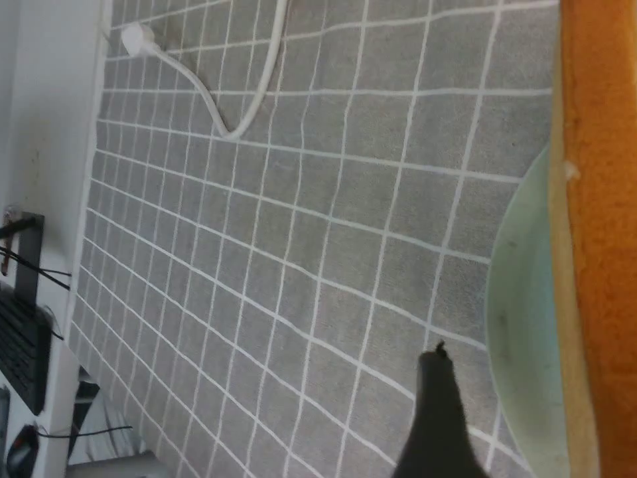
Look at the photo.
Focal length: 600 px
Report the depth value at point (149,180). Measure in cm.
64.5 centimetres
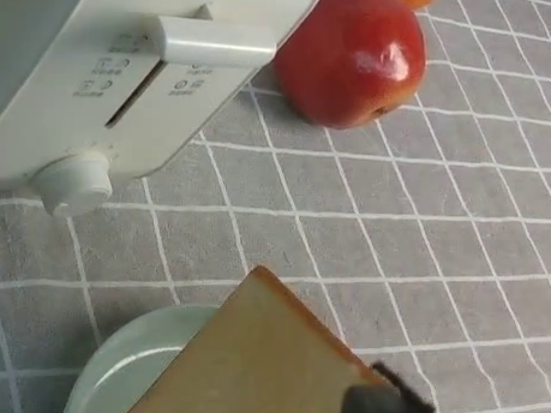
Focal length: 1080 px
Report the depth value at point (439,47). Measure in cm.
80.9 centimetres
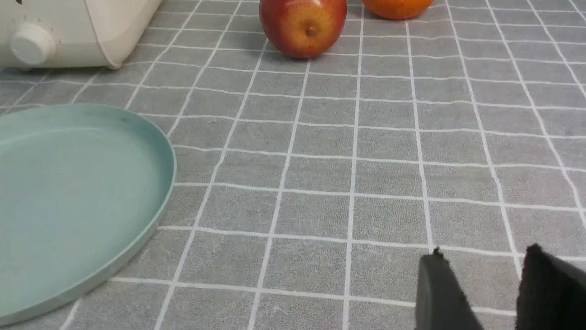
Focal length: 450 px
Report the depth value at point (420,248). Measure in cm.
26.2 centimetres
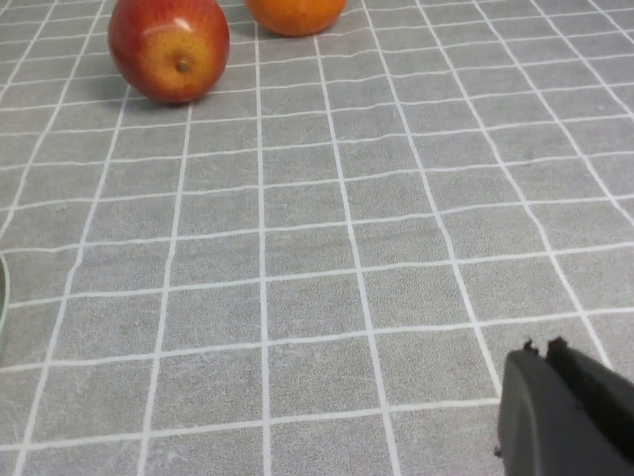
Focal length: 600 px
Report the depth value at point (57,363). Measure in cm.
26.3 centimetres
